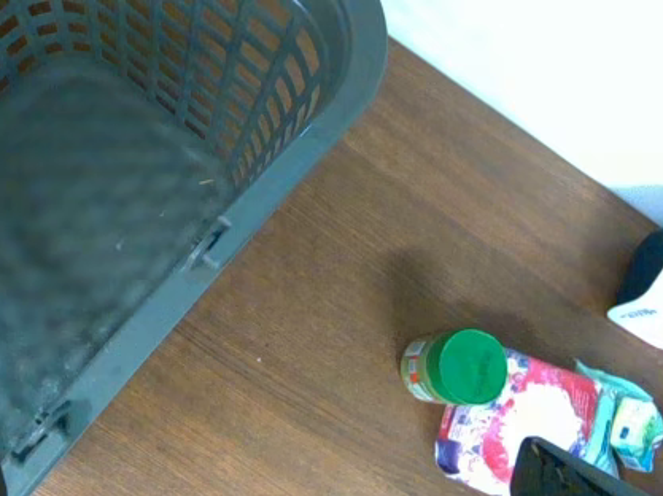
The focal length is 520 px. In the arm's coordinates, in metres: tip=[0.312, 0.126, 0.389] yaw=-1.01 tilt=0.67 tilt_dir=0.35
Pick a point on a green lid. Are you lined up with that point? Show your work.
Green lid: pixel (468, 372)
Going straight down, the gripper lands at: (189, 406)
Error right in the image ≈ 0.237 m
Error up in the image ≈ 0.033 m
Image right, in the arm's axes = (cos(yaw), sin(yaw)) = (cos(-1.01), sin(-1.01)) = (0.532, -0.847)
Image up, in the arm's axes = (-sin(yaw), cos(yaw)) = (0.847, 0.532)
Move = error right * image right + error up * image up = 0.237 * (0.532, -0.847) + 0.033 * (0.847, 0.532) = (0.154, -0.183) m
New position = tip + move = (0.312, 0.126) + (0.154, -0.183) = (0.466, -0.057) m
Length of the move = sqrt(0.154^2 + (-0.183)^2) = 0.239 m
Lined up (within 0.02 m)? 0.239 >= 0.02, so no
